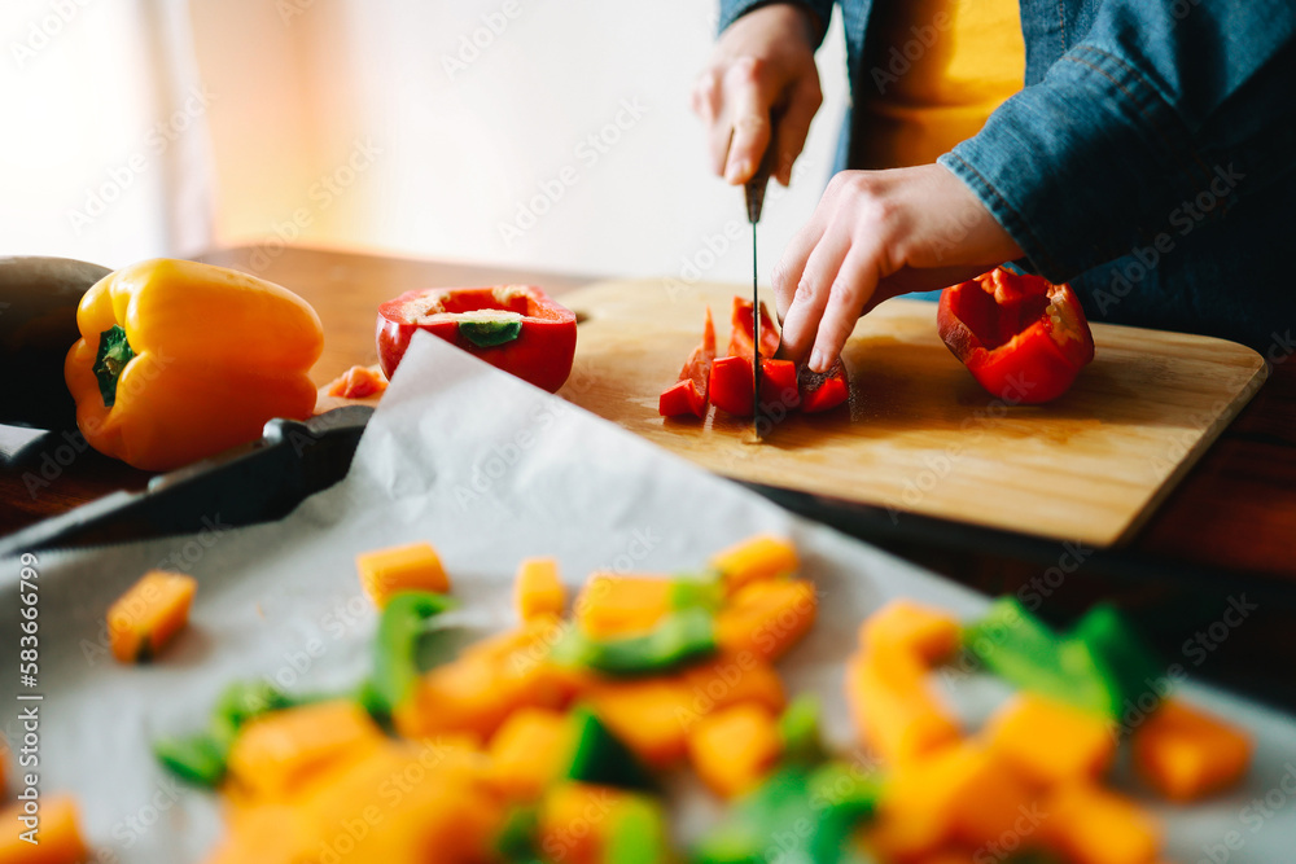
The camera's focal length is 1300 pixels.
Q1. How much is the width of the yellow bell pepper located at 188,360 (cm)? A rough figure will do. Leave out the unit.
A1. 8

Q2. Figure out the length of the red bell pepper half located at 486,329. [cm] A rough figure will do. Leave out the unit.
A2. 9

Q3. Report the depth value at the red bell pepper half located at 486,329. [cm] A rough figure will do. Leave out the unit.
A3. 56

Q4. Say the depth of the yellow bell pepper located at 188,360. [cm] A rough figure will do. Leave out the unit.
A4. 50

